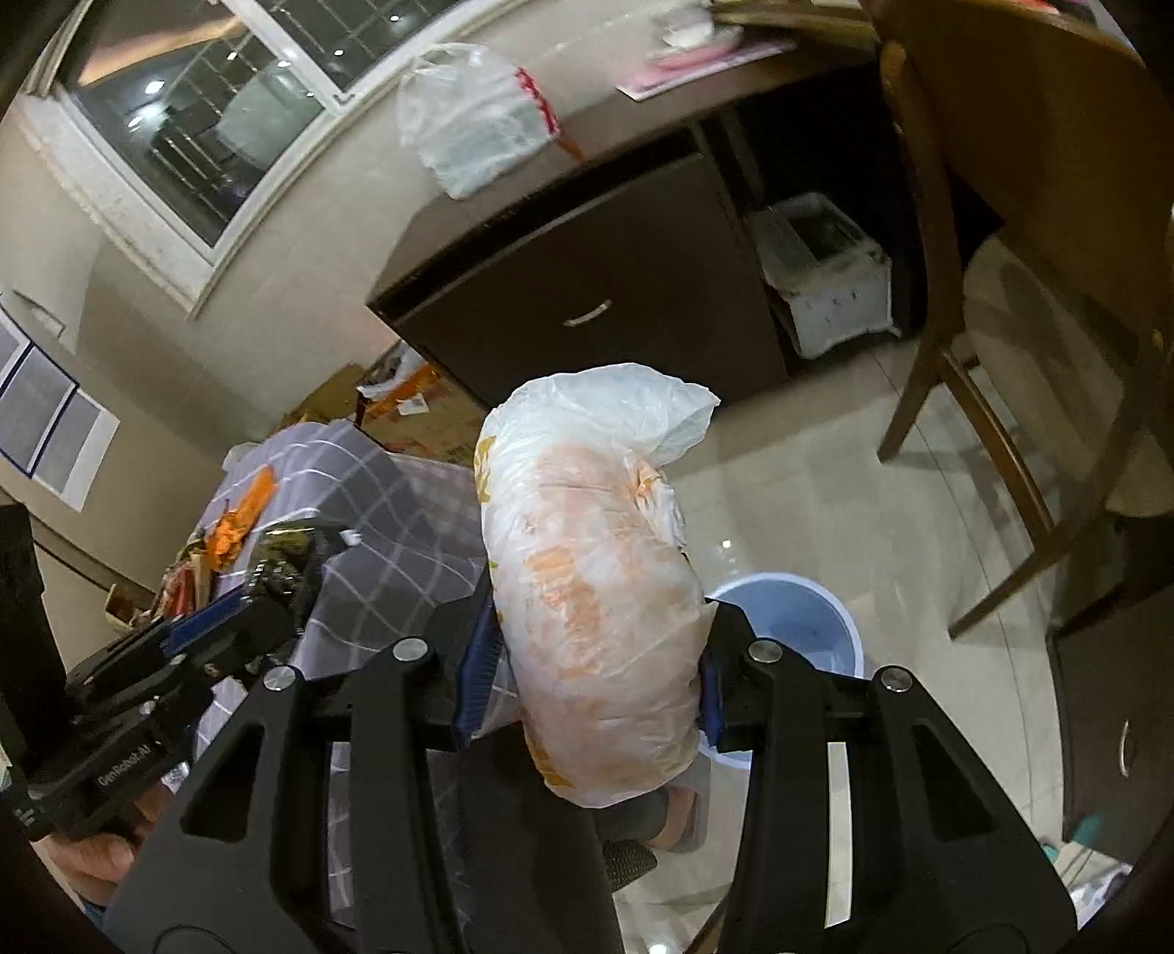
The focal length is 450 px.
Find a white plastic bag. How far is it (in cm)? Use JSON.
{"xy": [605, 614], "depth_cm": 8.0}
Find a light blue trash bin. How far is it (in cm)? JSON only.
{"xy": [792, 610], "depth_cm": 57.3}
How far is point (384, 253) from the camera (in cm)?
97.8
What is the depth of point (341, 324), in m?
1.132
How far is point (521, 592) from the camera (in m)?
0.087
